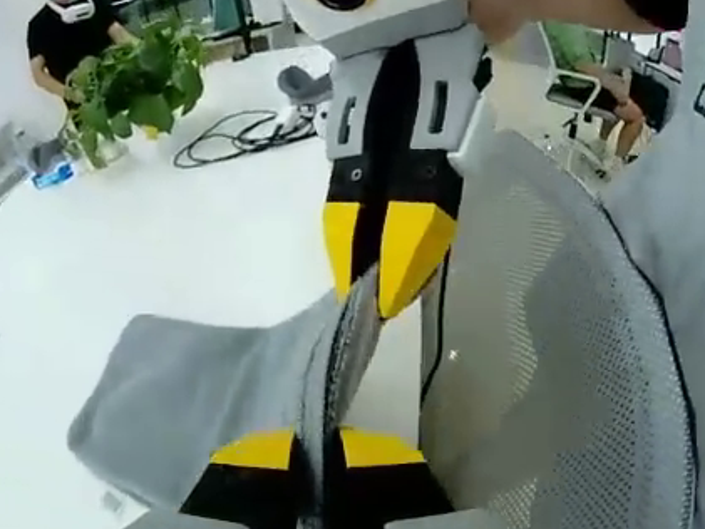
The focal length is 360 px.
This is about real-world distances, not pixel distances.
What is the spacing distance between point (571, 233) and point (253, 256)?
34.1cm

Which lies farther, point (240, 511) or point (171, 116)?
point (171, 116)

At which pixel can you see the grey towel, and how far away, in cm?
(218, 387), 29.3 cm

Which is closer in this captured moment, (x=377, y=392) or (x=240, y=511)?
(x=240, y=511)

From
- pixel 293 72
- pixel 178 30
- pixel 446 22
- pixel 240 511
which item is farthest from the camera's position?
pixel 293 72

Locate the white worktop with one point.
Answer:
[25,364]

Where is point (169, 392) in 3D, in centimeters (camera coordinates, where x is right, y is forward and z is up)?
(-17.1, 28.8, -12.1)

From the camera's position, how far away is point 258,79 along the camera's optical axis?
41.94 inches

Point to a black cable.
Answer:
(235,134)

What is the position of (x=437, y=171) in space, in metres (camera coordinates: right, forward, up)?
(0.033, 0.131, 0.036)

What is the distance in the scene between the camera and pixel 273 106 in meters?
0.820

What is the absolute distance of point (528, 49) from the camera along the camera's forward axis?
3.964 m

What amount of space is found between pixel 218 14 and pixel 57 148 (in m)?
1.237

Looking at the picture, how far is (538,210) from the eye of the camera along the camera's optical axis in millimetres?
255

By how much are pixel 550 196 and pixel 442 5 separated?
0.184 m

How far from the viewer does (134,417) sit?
0.266 meters

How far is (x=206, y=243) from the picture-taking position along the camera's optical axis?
0.441 m

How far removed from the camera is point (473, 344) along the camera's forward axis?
0.285 m

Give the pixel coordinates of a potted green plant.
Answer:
(134, 89)

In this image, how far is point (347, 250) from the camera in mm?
153

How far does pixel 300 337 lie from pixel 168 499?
19.3cm
